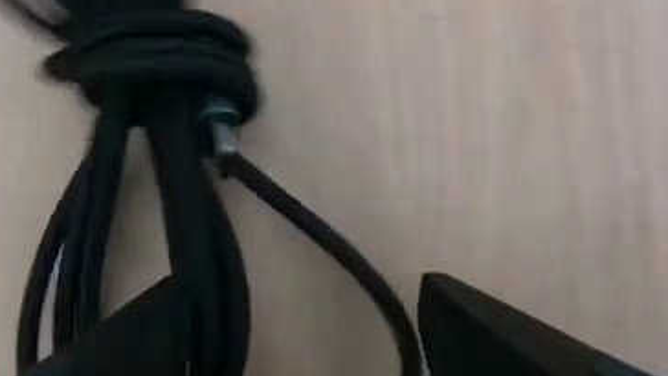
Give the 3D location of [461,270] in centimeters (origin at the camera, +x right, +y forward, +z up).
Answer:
(2.5, 12.6, -1.7)

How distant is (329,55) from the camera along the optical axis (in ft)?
0.425

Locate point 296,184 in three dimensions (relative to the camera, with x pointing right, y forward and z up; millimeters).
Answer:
(-8, 127, 1)

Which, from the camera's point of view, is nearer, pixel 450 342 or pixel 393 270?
pixel 450 342

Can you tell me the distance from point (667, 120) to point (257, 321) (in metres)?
0.092

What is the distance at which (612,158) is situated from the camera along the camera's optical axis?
0.422 ft

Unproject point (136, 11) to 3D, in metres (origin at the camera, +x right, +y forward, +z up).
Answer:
(-0.038, 0.110, 0.034)

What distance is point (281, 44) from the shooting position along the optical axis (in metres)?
0.130

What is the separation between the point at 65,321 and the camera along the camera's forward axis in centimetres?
10.9

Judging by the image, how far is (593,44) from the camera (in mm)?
131

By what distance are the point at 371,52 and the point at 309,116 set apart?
1.9cm

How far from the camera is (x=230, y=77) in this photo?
0.355 ft

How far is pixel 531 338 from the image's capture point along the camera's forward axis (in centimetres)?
8.1

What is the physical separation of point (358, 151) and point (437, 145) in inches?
0.64

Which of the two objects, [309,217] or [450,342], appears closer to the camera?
[450,342]

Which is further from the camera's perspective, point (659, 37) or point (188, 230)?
point (659, 37)

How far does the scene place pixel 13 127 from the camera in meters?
0.127

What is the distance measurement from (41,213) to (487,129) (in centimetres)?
9.8

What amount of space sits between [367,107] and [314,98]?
11 mm

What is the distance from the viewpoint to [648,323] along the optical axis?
0.126 metres

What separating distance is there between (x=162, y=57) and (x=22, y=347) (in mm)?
67
